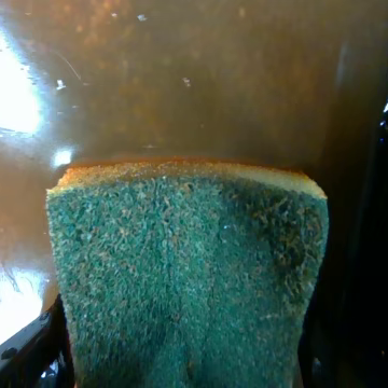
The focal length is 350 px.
You point straight at the sponge at [188, 282] after moving 0.0 inches to the right and 0.7 inches up.
